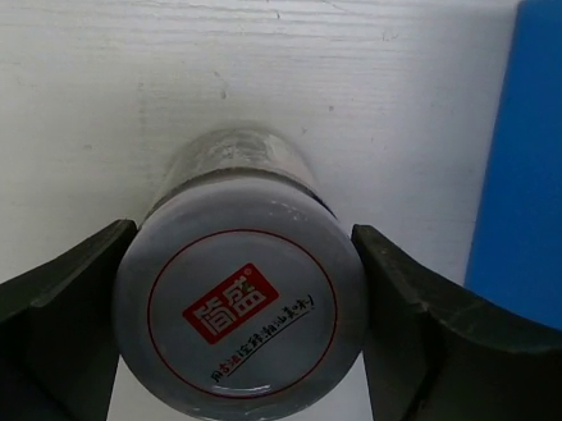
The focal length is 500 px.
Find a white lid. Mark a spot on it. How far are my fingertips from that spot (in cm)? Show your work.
Where the fingertips would meet: at (243, 235), depth: about 14.9 cm
White lid: at (241, 305), depth: about 11.3 cm
Forward = object depth - fingertip depth = 11.3 - 14.9 = -3.6 cm
Right of the fingertips: about 0.1 cm
Down from the fingertips: about 1.2 cm
Total distance = sqrt(forward^2 + right^2 + down^2) = sqrt((-3.6)^2 + 0.1^2 + 1.2^2) = 3.8 cm
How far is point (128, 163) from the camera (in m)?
0.202
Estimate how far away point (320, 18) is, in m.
0.193
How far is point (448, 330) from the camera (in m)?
0.071
